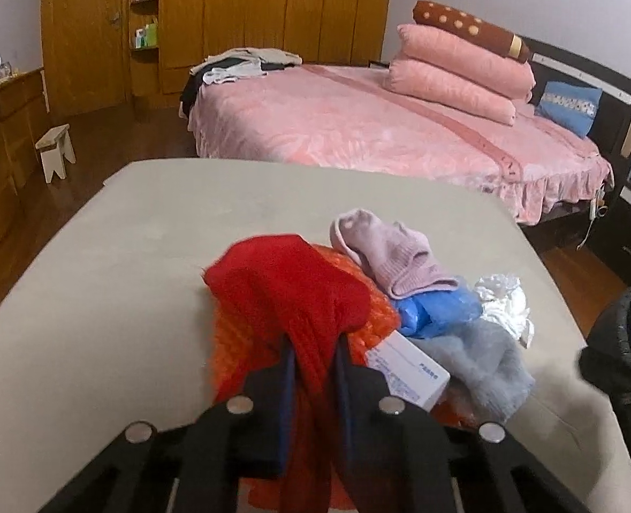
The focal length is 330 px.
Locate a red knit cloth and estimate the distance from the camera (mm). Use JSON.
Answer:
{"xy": [286, 288], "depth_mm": 128}

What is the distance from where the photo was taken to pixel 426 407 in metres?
0.148

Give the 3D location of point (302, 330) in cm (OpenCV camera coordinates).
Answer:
(-0.5, 2.5, 11.2)

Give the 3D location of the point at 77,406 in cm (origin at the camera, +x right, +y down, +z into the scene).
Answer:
(-16.1, 10.0, 16.2)

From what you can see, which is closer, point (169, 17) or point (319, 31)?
point (169, 17)

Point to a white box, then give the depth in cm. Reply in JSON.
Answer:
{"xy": [407, 368], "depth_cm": 16.0}

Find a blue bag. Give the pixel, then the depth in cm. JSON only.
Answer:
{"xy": [436, 307], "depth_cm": 18.4}

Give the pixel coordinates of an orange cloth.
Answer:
(233, 346)

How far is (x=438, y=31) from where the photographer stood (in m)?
1.096

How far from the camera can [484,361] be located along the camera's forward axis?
14.9 centimetres

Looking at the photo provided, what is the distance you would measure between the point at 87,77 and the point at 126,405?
376.1 cm

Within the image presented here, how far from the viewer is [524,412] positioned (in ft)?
0.614

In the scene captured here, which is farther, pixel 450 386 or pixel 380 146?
pixel 380 146

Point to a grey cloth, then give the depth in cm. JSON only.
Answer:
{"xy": [480, 357], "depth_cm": 15.2}

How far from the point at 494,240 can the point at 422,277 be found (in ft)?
0.766

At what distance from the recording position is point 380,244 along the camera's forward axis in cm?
20.6

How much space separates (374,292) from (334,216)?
199mm

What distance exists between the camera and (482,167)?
77.6cm

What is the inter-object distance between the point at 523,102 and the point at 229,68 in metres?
1.812

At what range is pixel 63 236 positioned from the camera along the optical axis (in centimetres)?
30.0

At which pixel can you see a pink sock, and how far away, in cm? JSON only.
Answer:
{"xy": [388, 250], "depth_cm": 20.0}

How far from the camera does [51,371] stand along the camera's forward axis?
177 millimetres

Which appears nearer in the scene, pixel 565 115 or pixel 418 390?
pixel 418 390
